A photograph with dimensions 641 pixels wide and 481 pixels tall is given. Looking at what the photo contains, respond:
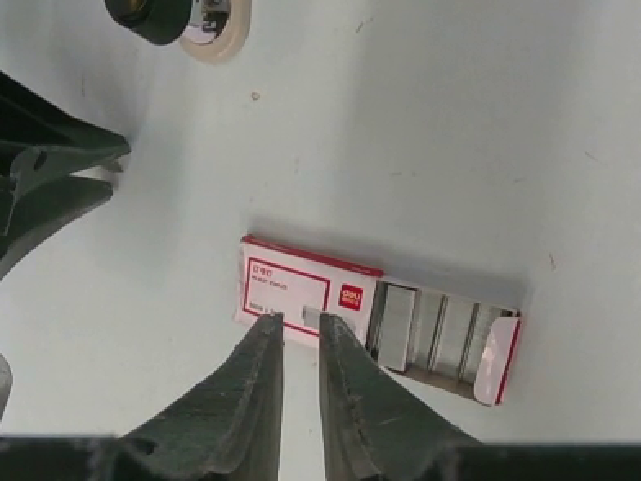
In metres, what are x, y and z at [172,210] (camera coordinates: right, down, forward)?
(-0.074, -0.015, 0.318)

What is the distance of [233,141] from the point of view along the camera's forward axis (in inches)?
11.62

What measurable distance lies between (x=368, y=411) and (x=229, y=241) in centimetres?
22.5

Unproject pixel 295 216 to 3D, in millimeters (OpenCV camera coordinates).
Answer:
(-12, -11, 287)

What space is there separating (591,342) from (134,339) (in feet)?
0.75

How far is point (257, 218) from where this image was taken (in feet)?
0.97

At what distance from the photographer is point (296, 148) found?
281 mm

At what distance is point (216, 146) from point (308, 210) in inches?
2.18

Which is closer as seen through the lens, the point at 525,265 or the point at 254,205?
the point at 525,265

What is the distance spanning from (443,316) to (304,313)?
0.199 ft

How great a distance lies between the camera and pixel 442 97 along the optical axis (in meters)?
0.25

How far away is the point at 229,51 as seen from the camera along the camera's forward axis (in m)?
0.29

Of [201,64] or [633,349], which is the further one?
[201,64]

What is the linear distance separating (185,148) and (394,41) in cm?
11.4

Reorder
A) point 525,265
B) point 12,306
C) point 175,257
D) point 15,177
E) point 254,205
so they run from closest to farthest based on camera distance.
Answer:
point 15,177 < point 525,265 < point 254,205 < point 175,257 < point 12,306

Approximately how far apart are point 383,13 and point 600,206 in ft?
0.36

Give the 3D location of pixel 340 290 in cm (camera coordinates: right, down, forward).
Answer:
(0.8, 2.1, 27.1)

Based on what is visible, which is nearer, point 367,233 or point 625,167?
point 625,167

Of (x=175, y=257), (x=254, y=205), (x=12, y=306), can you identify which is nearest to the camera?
(x=254, y=205)

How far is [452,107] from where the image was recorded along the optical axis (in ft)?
0.82

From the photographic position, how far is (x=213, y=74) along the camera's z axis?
0.965ft

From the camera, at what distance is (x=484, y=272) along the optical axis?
253 mm

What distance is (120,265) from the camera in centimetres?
33.9
